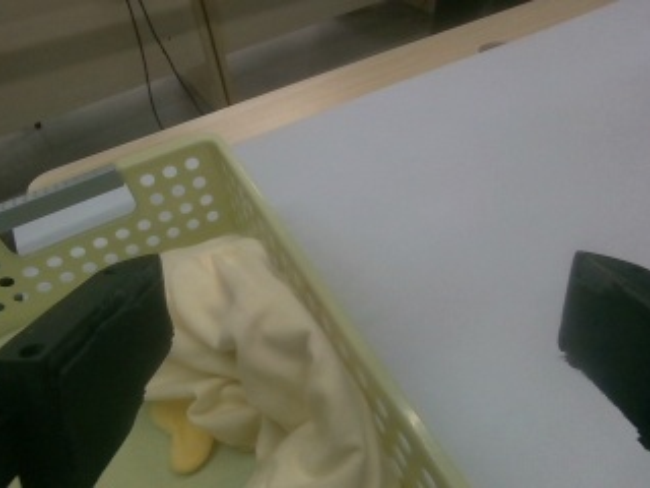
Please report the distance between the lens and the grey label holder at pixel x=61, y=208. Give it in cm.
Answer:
That's 26.7cm.
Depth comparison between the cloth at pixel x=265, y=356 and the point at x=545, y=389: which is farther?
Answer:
The point at x=545, y=389 sits farther back.
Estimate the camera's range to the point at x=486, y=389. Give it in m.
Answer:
About 0.243m.
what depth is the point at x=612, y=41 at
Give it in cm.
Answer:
Roughly 49.6cm from the viewpoint.
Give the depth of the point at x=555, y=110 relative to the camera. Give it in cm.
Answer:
Roughly 41.5cm from the viewpoint.
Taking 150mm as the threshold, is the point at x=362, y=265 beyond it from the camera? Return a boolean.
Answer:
True
